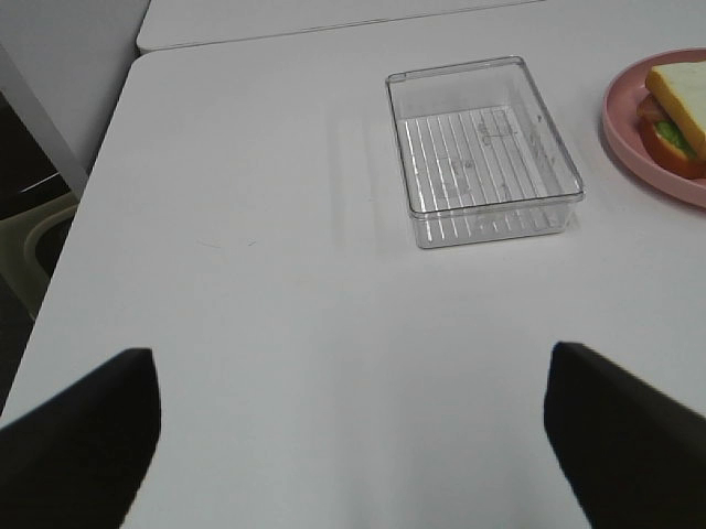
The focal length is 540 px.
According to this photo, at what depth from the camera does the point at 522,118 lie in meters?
0.53

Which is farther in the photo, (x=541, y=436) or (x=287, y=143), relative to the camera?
(x=287, y=143)

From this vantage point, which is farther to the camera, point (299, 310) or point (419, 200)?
point (419, 200)

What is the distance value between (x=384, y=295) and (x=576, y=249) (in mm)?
157

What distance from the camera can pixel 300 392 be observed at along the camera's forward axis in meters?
0.38

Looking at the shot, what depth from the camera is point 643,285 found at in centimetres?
40.7

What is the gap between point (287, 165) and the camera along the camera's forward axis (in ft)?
1.76

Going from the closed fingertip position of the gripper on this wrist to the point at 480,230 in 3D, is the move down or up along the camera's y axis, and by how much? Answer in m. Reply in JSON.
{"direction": "up", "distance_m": 0.039}

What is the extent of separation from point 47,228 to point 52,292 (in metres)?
0.51

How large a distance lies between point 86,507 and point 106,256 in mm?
429

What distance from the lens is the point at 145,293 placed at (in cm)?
45.2

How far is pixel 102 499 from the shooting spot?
0.10 metres

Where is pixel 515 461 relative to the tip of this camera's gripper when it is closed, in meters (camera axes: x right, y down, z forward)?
(0.101, 0.104, 0.215)

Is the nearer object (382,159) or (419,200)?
(419,200)

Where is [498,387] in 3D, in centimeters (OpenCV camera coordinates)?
(9.9, 9.9, 36.8)

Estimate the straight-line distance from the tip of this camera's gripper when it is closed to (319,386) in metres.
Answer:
0.27

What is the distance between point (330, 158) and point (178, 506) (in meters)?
0.33

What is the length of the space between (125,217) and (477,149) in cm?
33.9

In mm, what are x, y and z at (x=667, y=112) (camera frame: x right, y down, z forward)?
(271, -109, 470)

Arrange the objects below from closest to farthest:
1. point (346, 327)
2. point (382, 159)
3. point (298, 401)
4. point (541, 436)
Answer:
point (541, 436) < point (298, 401) < point (346, 327) < point (382, 159)

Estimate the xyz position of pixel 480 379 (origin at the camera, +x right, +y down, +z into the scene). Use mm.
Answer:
(88, 95, 373)

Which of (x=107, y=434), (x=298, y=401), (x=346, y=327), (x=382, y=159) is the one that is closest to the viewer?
(x=107, y=434)

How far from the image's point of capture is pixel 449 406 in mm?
363

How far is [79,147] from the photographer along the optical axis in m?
0.57

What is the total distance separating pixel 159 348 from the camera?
1.364ft

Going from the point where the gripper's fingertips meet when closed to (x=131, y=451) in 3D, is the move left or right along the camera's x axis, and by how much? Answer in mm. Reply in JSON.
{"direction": "left", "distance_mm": 42}

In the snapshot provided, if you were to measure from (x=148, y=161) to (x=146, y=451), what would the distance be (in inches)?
19.40
